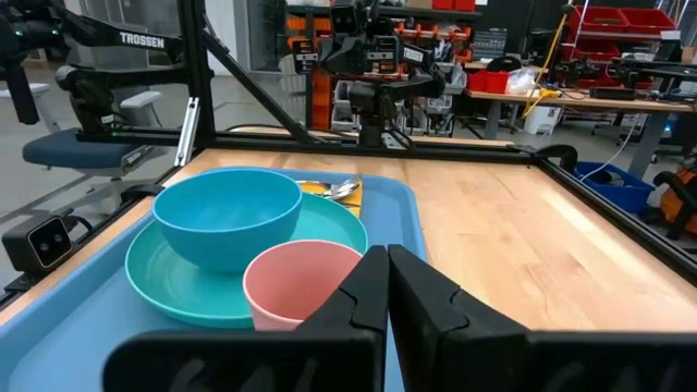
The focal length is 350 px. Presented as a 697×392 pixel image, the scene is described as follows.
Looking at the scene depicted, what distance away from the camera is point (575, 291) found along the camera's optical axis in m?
0.386

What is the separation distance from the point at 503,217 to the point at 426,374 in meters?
0.522

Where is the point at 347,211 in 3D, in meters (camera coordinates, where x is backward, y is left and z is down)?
(-0.446, 0.003, 0.016)

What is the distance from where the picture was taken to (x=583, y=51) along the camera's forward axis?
3.735 metres

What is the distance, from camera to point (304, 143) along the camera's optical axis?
757 millimetres

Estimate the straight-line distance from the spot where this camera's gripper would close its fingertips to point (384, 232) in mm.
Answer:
374

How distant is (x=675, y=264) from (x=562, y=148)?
0.367 metres

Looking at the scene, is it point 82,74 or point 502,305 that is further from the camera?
point 82,74

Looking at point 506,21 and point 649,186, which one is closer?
point 649,186

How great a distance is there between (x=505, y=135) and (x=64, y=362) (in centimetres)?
427.4

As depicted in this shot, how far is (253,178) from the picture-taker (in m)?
0.430

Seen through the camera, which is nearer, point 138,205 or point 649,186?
point 138,205

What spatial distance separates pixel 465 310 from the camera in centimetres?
6.5

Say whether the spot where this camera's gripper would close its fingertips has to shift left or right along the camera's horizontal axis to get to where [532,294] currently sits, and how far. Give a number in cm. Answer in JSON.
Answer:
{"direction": "right", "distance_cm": 18.6}

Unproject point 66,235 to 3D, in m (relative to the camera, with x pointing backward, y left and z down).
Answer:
(-0.388, 0.315, 0.041)

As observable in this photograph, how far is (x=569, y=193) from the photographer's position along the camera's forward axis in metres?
0.637

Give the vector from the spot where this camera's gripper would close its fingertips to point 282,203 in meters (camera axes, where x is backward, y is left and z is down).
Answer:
(-0.299, 0.089, -0.014)

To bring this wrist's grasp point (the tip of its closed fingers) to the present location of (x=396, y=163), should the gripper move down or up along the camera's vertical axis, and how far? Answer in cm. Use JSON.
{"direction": "up", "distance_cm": 9.1}

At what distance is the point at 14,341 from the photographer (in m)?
0.270

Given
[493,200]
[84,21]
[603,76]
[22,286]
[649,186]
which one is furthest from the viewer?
[603,76]

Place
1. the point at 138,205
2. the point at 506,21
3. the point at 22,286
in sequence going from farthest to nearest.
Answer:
the point at 506,21 > the point at 138,205 > the point at 22,286

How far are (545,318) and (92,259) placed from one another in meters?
0.452

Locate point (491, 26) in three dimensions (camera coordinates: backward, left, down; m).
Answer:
(-4.150, -1.677, -2.043)

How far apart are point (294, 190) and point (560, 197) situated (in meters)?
0.484

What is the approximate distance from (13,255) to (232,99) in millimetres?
4385

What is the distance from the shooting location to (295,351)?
0.035 m

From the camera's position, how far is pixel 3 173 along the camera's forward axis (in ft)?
8.278
